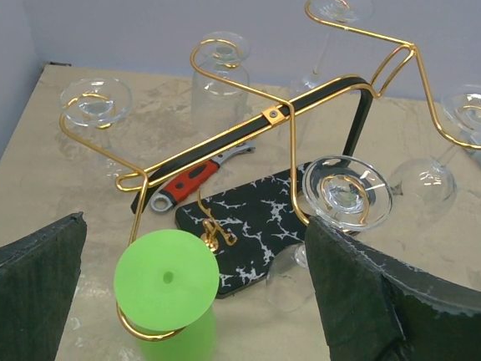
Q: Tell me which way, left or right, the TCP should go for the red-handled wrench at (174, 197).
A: Left.
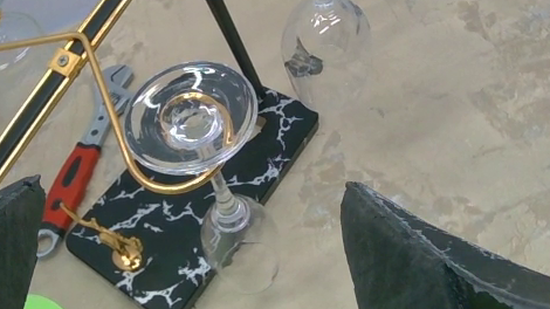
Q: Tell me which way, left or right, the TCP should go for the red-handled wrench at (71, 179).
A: Left.
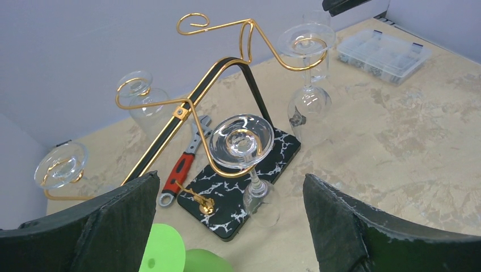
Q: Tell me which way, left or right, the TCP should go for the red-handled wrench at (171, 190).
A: Left.
